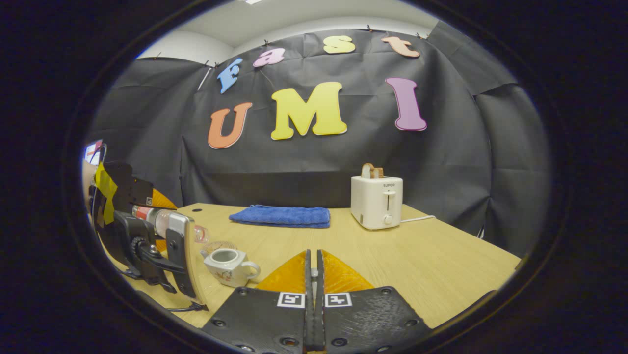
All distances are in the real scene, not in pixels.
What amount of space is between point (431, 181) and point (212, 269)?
2.570 feet

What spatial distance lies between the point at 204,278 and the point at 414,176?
2.565ft

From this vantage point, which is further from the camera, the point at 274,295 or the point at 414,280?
the point at 414,280

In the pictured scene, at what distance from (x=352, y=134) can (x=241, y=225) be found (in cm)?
59.1

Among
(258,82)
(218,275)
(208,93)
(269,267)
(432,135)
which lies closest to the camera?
(218,275)

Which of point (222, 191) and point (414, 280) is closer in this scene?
point (414, 280)

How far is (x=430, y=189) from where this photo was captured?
1.838 feet

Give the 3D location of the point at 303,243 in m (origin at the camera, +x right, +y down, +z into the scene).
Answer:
(-0.033, 0.179, 0.372)

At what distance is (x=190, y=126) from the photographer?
2.673 feet

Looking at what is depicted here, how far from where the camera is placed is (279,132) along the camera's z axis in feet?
2.284

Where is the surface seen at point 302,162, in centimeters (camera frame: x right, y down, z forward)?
(-5.8, -9.6, 67.5)

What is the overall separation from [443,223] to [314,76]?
929 millimetres

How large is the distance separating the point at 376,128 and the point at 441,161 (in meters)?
0.344

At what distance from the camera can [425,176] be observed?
0.563 meters

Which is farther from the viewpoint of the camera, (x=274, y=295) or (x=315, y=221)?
(x=315, y=221)

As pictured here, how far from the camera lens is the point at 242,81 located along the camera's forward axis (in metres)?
0.758

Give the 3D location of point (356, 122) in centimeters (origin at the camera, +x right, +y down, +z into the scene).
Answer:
(17.2, -28.6, 61.2)

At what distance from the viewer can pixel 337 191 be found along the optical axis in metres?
0.662

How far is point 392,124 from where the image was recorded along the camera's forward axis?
56.4cm

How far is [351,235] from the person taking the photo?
15.92 inches

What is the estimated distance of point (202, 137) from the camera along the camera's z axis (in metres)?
0.796

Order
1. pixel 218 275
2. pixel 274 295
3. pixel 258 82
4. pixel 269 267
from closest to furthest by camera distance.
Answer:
pixel 274 295 → pixel 218 275 → pixel 269 267 → pixel 258 82

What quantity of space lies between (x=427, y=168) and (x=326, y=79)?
68.0cm
